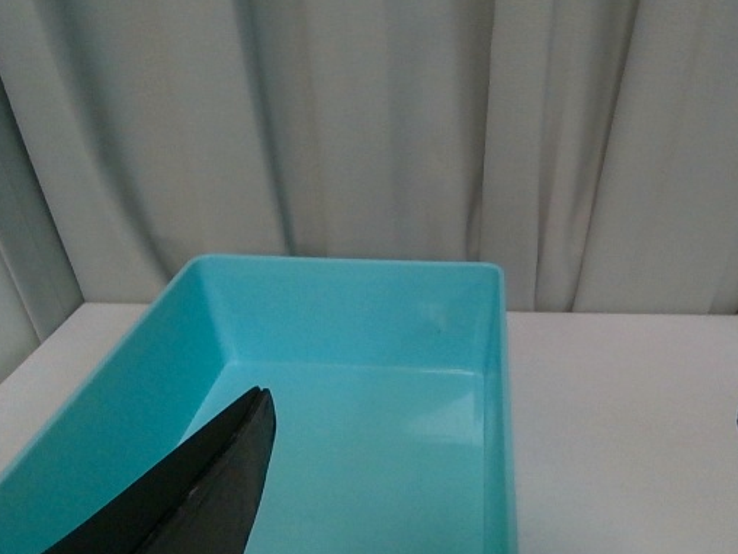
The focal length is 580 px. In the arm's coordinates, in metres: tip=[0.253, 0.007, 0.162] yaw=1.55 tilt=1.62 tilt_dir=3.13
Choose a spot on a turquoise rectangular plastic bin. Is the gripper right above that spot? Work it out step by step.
Turquoise rectangular plastic bin: at (345, 391)
Spot straight below the gripper: below the picture
Offset right in the picture ≈ -0.084 m
Offset up in the picture ≈ 0.279 m
Picture right, in the arm's axes = (cos(yaw), sin(yaw)) = (cos(1.55), sin(1.55)) = (0.021, 1.000)
Picture up, in the arm's axes = (-sin(yaw), cos(yaw)) = (-1.000, 0.021)
Move = offset right × picture right + offset up × picture up = -0.084 × (0.021, 1.000) + 0.279 × (-1.000, 0.021) = (-0.281, -0.078) m
New position = tip + move = (0.253, 0.007) + (-0.281, -0.078) = (-0.028, -0.071) m
Length of the move = √((-0.281)² + (-0.078)²) = 0.292 m
Lined up (within 0.02 m)? 0.292 ≥ 0.02, so no
